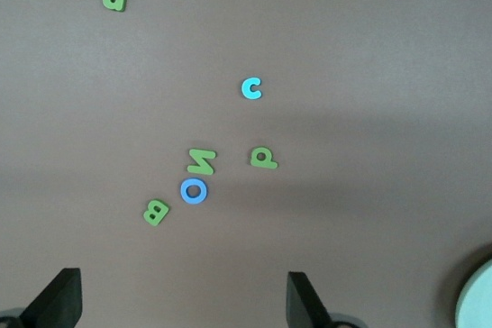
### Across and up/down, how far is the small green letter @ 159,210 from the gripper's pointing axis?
left 51 mm, down 32 mm

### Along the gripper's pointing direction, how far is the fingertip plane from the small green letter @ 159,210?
280 mm

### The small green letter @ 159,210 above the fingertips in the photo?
yes

